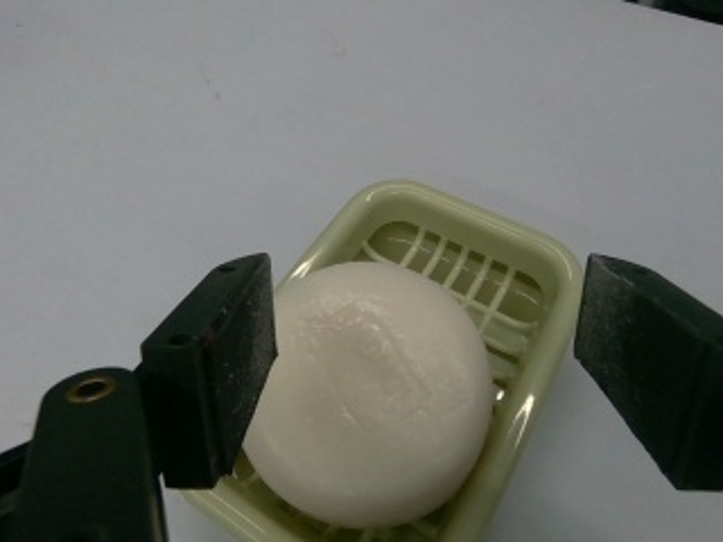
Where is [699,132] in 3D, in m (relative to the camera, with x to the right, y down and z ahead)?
(0.157, -0.065, 0.219)

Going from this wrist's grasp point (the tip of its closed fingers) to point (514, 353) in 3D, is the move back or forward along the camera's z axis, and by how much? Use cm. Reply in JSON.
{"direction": "forward", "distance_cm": 3.9}

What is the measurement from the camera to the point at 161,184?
0.757ft

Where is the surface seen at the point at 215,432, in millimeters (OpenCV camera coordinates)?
(-21, 23, 72)

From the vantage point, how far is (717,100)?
8.99 inches

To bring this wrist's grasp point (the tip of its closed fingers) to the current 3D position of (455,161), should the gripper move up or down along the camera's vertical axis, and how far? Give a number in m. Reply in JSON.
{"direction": "up", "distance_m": 0.056}

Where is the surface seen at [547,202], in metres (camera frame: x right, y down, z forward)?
(0.079, -0.029, 0.205)

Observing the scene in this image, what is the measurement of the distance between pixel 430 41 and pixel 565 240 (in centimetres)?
14.6

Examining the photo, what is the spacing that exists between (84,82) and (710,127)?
0.324m

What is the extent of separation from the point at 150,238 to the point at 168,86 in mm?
103

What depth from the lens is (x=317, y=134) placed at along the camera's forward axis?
240mm

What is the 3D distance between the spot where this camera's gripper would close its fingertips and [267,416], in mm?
46

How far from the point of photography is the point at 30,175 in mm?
242

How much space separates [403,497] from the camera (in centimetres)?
10.8

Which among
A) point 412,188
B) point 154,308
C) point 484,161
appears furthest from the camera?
point 484,161

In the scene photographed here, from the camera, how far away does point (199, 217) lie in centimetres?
21.8

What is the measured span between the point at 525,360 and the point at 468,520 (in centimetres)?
4.7

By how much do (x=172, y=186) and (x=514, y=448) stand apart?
0.185 m

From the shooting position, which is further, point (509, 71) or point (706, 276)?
point (509, 71)

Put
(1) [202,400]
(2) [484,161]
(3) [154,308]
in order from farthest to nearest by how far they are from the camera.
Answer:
(2) [484,161] > (3) [154,308] > (1) [202,400]

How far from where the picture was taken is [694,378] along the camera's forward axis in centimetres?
6.7

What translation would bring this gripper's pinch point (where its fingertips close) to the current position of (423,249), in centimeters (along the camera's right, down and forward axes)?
(0.8, -1.4, 6.7)

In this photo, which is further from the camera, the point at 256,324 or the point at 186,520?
the point at 186,520

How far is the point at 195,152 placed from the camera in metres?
0.240

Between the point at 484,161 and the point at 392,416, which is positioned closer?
the point at 392,416

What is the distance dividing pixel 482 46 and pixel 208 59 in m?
0.153

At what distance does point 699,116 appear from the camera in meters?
0.224
